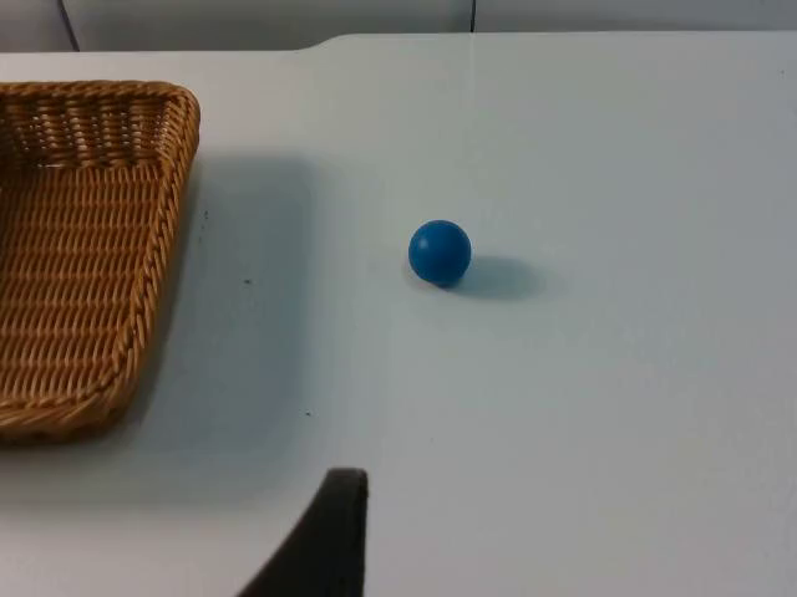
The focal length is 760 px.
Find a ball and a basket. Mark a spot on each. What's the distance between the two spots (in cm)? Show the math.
Ball: pixel (440, 254), depth ≈ 49.4 cm
Basket: pixel (87, 249), depth ≈ 52.6 cm
Gap across the image ≈ 24.1 cm
Depth gap = 52.6 - 49.4 = 3.2 cm
Total distance = √(gap across the image² + depth gap²) = √(24.1² + 3.2²) = 24.3 cm
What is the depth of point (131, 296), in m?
0.496
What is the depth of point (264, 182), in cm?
59.1
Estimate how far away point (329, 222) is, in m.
0.561
